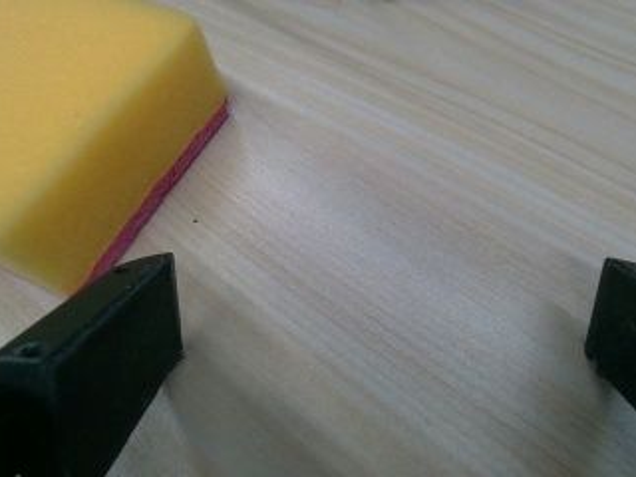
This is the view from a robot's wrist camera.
more distant: the point at <382, 324> or the point at <549, 100>: point at <549, 100>
range the sponge at <46, 128> to the point at <112, 150> (mm): 13
depth of the sponge at <46, 128> (mm): 91
camera-to-point at <112, 150> distance (mm): 94
estimated depth of the point at <565, 348> (mm): 94
the point at <611, 424> camera depth (mm): 87
